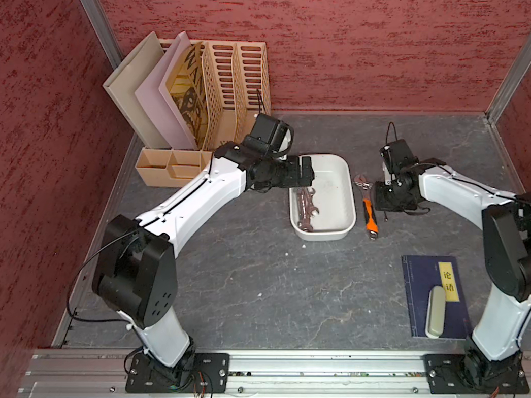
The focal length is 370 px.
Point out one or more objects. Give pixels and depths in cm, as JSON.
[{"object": "orange handled adjustable wrench", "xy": [372, 227], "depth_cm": 96.1}, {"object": "grey-green folder board", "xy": [122, 87], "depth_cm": 89.0}, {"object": "brown illustrated comic book", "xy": [190, 84], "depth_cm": 101.1}, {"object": "dark blue notebook", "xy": [422, 274], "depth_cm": 88.8}, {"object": "lilac folder board", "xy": [151, 98], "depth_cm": 90.9}, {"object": "beige eraser case", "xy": [436, 321], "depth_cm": 79.6}]
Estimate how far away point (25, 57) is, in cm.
74.3
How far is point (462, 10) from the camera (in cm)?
97.8
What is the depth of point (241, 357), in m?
0.790
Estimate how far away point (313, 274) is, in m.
0.893
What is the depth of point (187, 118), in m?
0.989
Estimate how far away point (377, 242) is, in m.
0.944
